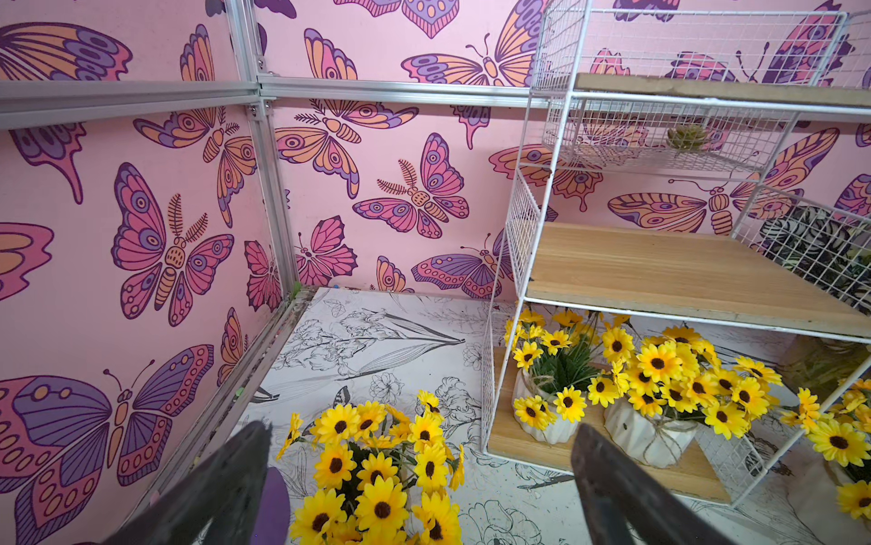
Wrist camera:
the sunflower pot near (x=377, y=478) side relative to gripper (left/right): Left
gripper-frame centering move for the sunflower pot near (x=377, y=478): 3.8 centimeters to the left, then 18.4 centimeters down
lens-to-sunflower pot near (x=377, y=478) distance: 26.4 centimeters
